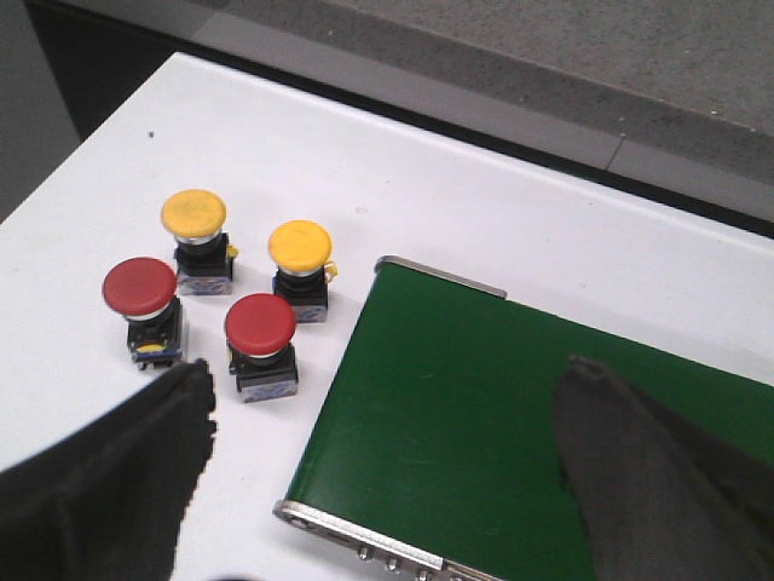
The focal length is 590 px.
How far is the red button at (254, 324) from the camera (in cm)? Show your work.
Physical span ≈ 3.7 cm
Edges: (225, 324), (295, 324)
Span in the image = 295 - 225 = 70 px
Depth = focal length × physical span / span in the image = 590 × 3.7 / 70 = 31.2 cm
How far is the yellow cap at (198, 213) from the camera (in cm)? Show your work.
Physical span ≈ 3.7 cm
Edges: (162, 213), (225, 213)
Span in the image = 225 - 162 = 63 px
Depth = focal length × physical span / span in the image = 590 × 3.7 / 63 = 34.7 cm
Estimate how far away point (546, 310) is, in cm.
43.6
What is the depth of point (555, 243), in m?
0.475
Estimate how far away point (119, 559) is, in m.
0.079
